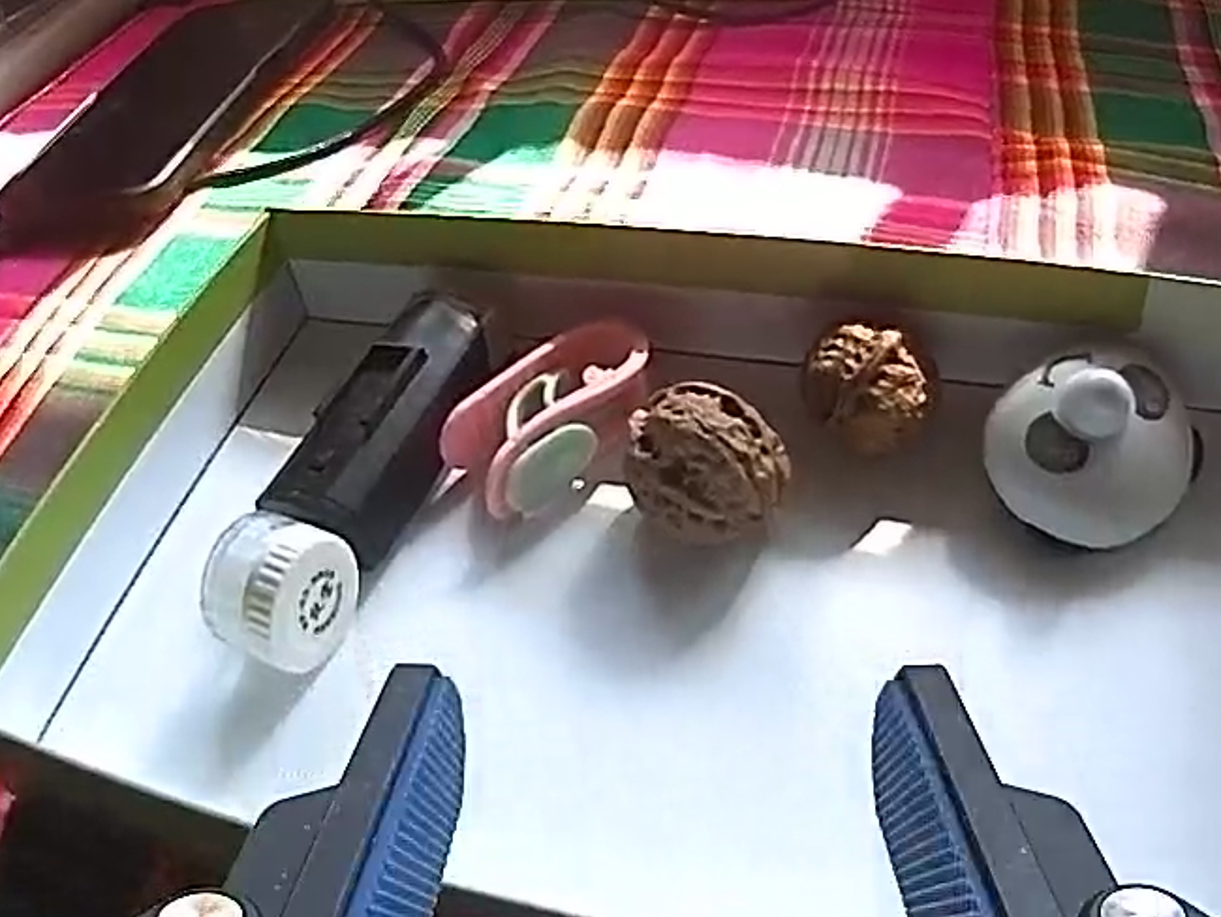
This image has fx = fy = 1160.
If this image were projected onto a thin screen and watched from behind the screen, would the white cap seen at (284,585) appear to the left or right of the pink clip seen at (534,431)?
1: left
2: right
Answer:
2
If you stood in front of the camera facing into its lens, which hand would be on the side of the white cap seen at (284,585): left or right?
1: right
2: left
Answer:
1
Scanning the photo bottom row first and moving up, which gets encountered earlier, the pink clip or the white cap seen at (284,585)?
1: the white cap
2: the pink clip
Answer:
1
